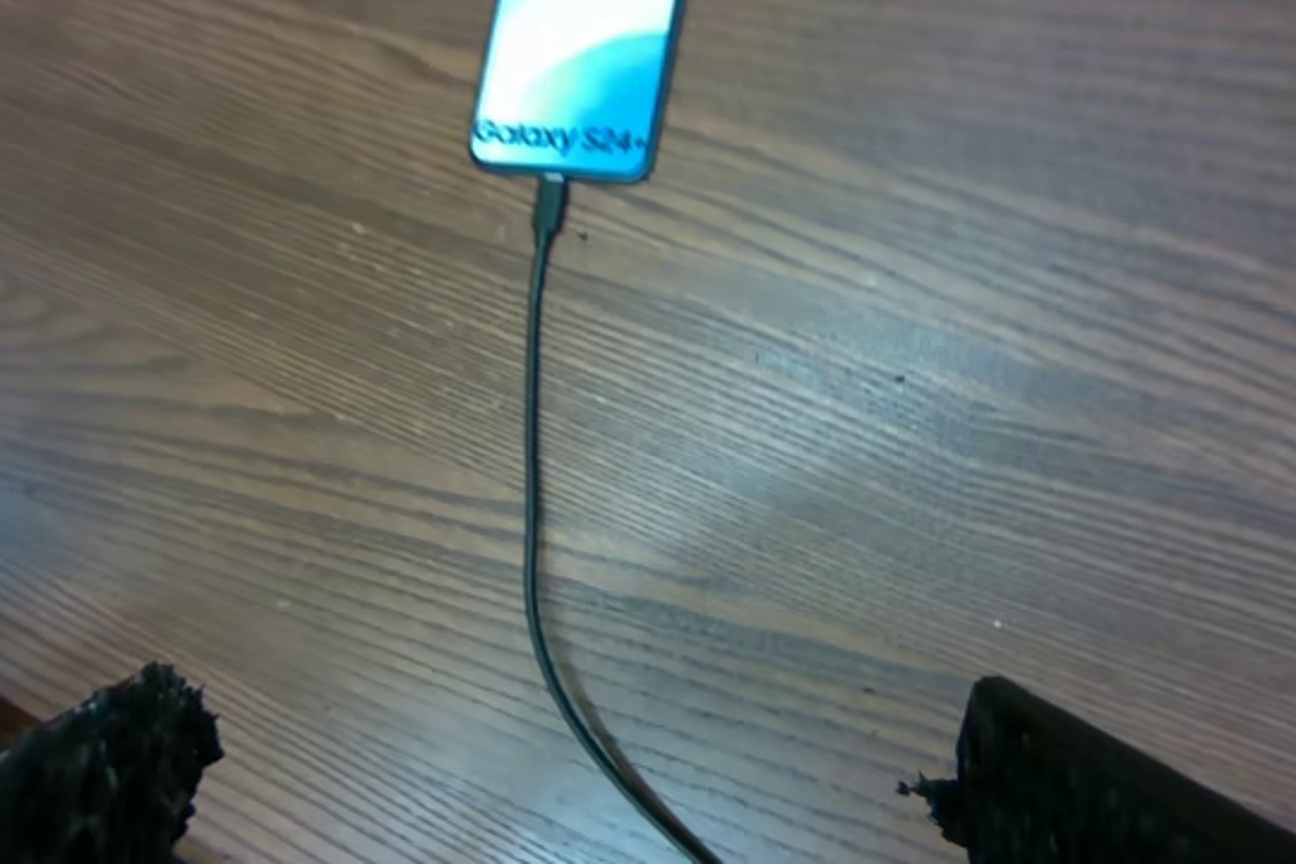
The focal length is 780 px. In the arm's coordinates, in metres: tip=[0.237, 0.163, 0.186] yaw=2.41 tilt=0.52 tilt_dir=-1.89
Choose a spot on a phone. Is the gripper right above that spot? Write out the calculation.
Phone: pixel (579, 51)
Spot straight below the gripper: (710, 549)
Error right in the picture ≈ -0.049 m
Error up in the picture ≈ 0.190 m
Picture right, in the arm's axes = (cos(yaw), sin(yaw)) = (cos(2.41), sin(2.41)) = (-0.744, 0.668)
Picture up, in the arm's axes = (-sin(yaw), cos(yaw)) = (-0.668, -0.744)
Move = error right × picture right + error up × picture up = -0.049 × (-0.744, 0.668) + 0.190 × (-0.668, -0.744) = (-0.090, -0.174) m
New position = tip + move = (0.237, 0.163) + (-0.090, -0.174) = (0.147, -0.011) m
Distance to move = √((-0.090)² + (-0.174)²) = 0.196 m
Lined up (within 0.02 m)? 0.196 ≥ 0.02, so no
